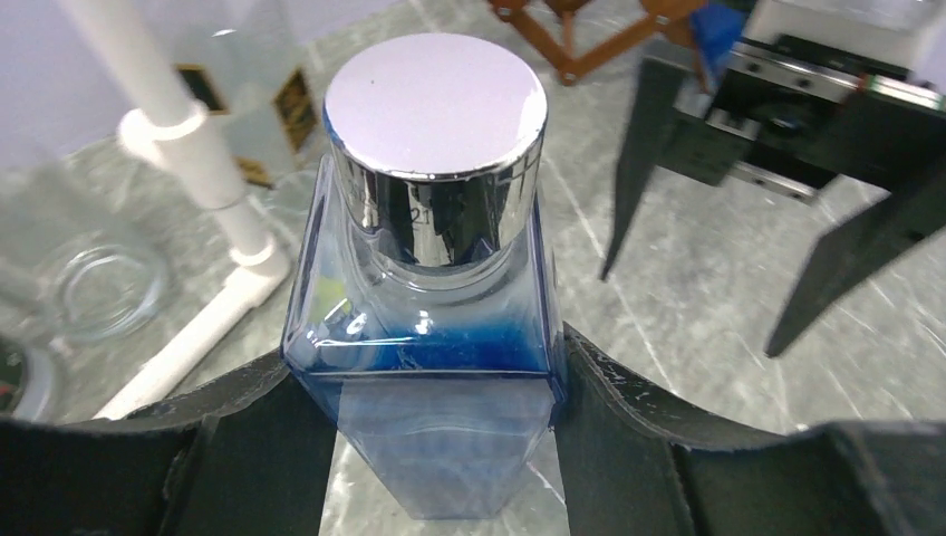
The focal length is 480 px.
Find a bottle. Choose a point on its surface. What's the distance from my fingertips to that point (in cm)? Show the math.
Where the fingertips would meet: at (452, 327), depth ≈ 14.9 cm
Bottle: at (422, 348), depth ≈ 9.2 cm
Forward = object depth - fingertip depth = 9.2 - 14.9 = -5.7 cm
Right of the fingertips ≈ -0.3 cm
Down from the fingertips ≈ -0.3 cm
Total distance = √(forward² + right² + down²) = √((-5.7)² + (-0.3)² + (-0.3)²) = 5.7 cm
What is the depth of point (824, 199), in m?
0.46
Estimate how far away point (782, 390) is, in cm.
37.0
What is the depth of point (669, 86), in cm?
20.4
